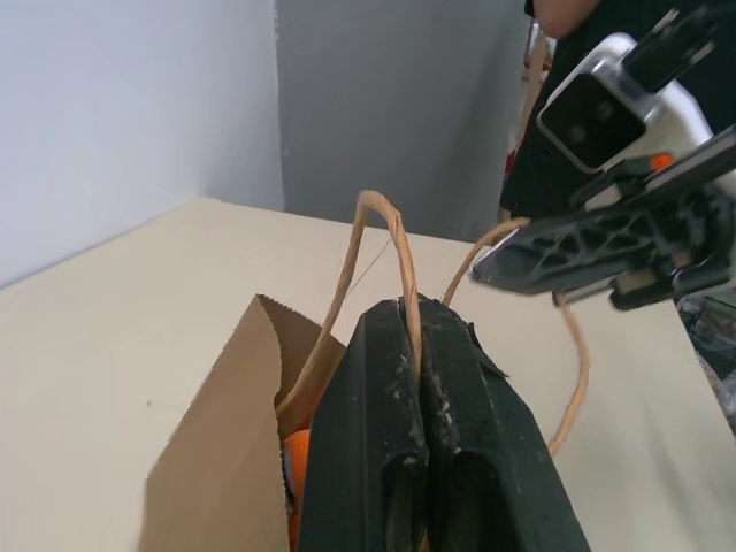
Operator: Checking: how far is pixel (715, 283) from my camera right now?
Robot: 0.160 m.
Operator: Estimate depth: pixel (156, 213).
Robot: 0.750 m.
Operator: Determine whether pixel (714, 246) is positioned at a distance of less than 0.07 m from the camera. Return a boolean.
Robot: False
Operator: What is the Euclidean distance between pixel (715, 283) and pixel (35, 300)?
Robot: 0.635 m.
